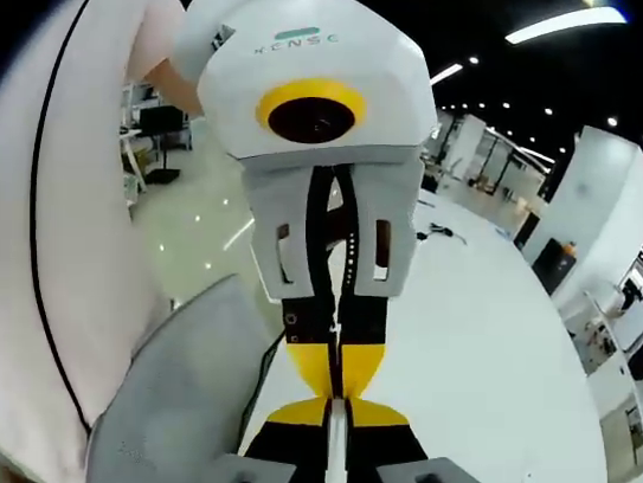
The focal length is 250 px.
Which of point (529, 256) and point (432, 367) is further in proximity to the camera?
point (529, 256)

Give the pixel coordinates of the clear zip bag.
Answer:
(334, 458)

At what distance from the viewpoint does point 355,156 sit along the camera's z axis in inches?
3.49

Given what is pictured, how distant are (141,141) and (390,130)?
4.648 m

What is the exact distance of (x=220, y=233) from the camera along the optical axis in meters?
2.399

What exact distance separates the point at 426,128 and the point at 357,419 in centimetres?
10.8

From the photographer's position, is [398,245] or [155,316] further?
[155,316]

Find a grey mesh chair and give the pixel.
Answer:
[167,437]

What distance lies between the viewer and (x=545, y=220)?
2.252 m

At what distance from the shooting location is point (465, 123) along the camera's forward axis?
5.256 meters

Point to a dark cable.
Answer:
(442, 230)

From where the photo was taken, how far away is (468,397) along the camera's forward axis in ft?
1.266

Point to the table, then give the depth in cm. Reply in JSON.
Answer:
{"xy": [488, 341], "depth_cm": 53.8}

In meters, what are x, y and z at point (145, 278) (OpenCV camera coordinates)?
(-0.232, 0.039, 0.267)

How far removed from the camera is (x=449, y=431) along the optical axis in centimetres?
31.7

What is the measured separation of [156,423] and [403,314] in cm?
54.3

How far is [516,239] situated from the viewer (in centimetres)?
282.0

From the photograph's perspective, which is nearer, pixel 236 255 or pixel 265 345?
pixel 265 345

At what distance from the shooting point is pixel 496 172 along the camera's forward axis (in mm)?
5351

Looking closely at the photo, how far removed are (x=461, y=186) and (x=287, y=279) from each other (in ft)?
22.486

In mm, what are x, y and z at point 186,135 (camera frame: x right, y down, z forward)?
(-2449, -2021, 3814)
